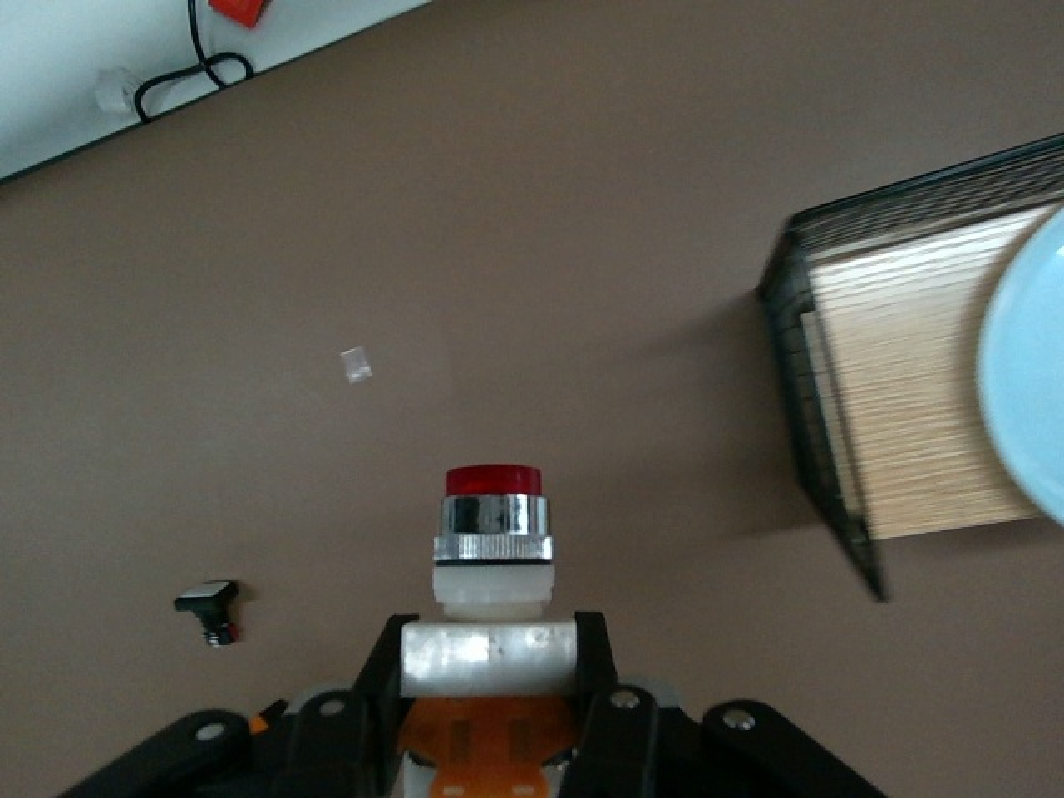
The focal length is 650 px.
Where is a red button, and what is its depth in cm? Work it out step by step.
Pixel: (474, 481)
Edge pixels: (446, 480), (541, 480)
Apparent span = 541 − 446 = 95 px
Real span ≈ 2.4 cm
Distance from the camera = focal length × real span ÷ apparent span = 650 × 2.4 ÷ 95 = 16.4 cm
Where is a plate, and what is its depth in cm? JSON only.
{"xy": [1021, 339], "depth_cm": 29.5}
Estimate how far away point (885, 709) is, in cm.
48.5
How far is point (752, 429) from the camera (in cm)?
49.5
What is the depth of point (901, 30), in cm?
44.6
